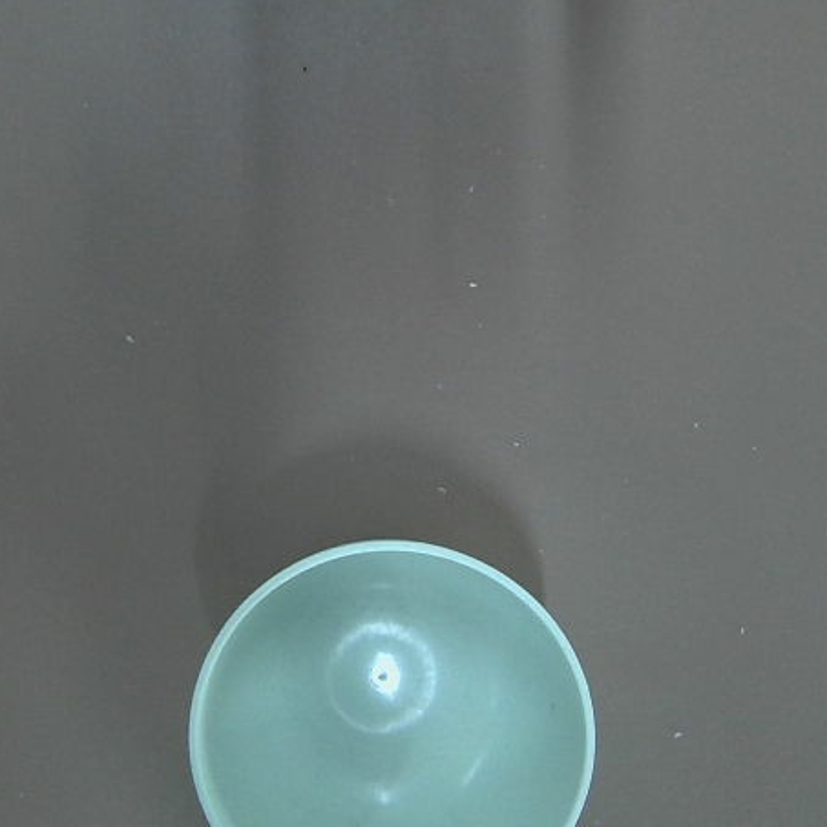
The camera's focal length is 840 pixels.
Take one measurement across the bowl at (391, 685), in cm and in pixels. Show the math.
True span ≈ 12.9 cm
Edges: (198, 683), (585, 683)
Apparent span = 585 − 198 = 387 px
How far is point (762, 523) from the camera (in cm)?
33.1
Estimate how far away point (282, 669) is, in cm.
32.5
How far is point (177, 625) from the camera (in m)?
0.339
